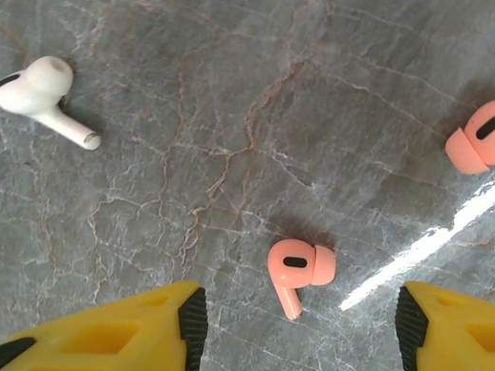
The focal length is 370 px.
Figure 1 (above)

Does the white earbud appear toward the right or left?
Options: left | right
left
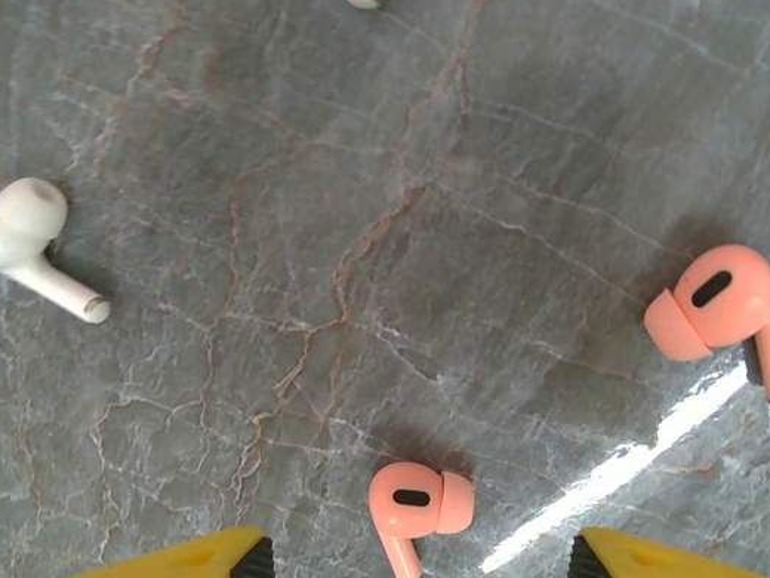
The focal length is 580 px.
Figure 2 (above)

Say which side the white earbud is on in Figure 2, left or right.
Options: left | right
left
